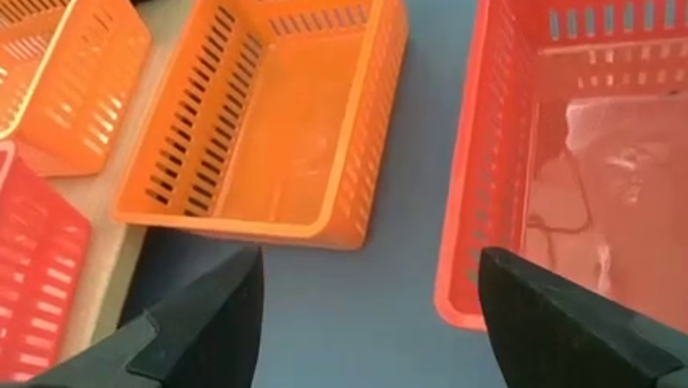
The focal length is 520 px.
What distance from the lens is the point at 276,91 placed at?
0.292 meters

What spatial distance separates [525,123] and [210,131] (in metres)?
0.156

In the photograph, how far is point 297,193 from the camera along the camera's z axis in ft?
0.843

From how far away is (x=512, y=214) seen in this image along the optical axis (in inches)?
7.75

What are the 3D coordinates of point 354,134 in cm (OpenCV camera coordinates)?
(0.4, -2.2, 19.4)

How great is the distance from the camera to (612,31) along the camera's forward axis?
0.214 metres

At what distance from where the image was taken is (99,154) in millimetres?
265

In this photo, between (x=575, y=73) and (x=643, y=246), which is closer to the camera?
(x=643, y=246)

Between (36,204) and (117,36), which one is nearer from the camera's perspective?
(36,204)

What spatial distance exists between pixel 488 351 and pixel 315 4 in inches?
7.60

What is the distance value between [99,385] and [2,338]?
181 mm

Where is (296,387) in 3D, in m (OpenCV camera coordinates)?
(-0.020, 0.080, 0.218)

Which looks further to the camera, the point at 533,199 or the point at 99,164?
the point at 99,164

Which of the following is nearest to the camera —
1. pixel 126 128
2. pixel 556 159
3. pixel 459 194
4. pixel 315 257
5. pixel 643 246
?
pixel 459 194

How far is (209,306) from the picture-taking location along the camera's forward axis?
0.251ft

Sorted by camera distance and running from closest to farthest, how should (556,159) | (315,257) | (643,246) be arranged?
1. (643,246)
2. (556,159)
3. (315,257)

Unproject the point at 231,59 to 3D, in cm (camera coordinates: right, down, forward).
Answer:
(-6.3, -7.5, 28.7)

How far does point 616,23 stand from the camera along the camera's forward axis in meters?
0.211

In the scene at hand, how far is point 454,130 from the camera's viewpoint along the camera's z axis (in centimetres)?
23.9

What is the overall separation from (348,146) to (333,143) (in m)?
0.075

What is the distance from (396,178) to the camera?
24.1 cm

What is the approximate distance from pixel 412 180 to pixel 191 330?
17.7 centimetres

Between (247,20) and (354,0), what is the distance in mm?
66
